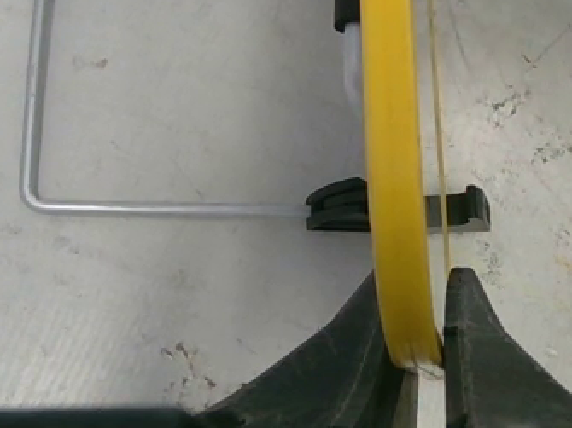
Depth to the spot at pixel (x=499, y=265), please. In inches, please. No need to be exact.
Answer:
About 12 in
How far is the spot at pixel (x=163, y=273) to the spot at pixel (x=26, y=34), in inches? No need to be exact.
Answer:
About 4 in
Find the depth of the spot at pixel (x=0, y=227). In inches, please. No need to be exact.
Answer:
About 11 in
